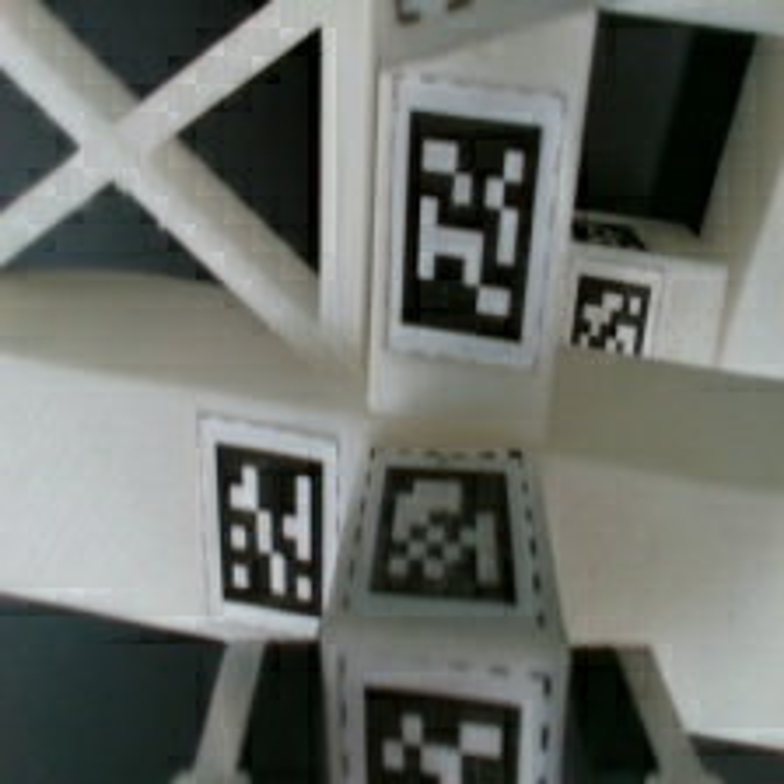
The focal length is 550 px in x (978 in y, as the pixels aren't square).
The black-and-white square tag at x=474, y=166 is roughly 2.4 centimeters across.
